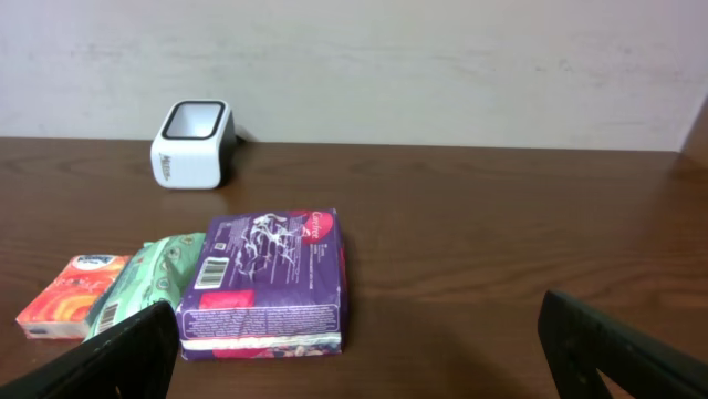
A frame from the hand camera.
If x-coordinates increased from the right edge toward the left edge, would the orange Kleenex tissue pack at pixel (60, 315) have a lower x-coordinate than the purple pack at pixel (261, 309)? no
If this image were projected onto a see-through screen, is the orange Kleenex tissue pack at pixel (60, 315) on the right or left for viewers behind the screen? right
